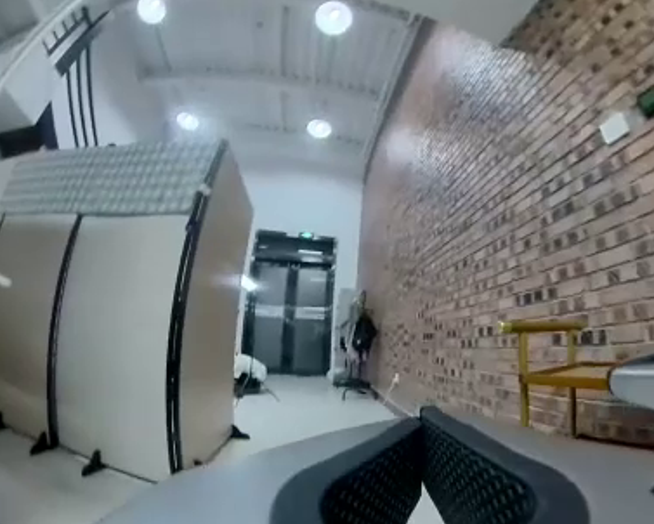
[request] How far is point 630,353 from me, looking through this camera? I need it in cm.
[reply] 36.5 cm
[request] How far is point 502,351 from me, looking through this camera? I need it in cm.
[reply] 94.4 cm
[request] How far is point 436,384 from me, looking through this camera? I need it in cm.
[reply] 156.0 cm
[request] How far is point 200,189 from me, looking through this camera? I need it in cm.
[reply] 138.3 cm
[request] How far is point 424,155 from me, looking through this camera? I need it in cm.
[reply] 232.6 cm
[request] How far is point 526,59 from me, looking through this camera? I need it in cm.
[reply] 90.1 cm
